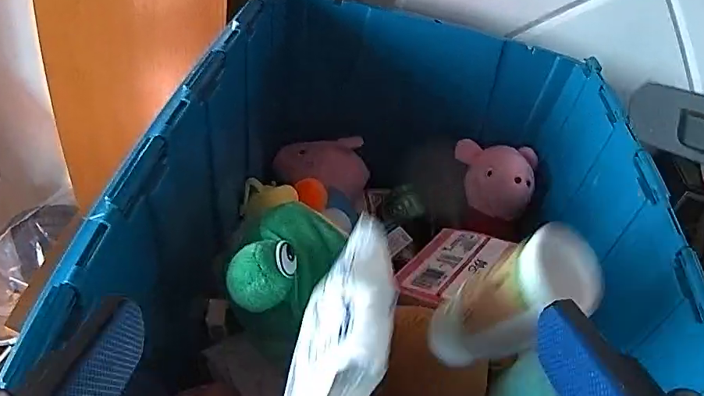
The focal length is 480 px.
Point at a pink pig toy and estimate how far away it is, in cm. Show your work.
Location: (336, 164)
Edges: (284, 147), (369, 176)
Size in pixels = √((369 − 284)² + (176 − 147)²) = 90 px
True size ≈ 11.6 cm
Distance from the camera = focal length × true size / size in pixels = 480 × 11.6 / 90 = 61.9 cm
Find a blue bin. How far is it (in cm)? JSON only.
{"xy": [300, 65], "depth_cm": 57.5}
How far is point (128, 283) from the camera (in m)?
0.247
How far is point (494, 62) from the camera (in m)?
0.541
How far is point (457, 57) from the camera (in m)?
0.544
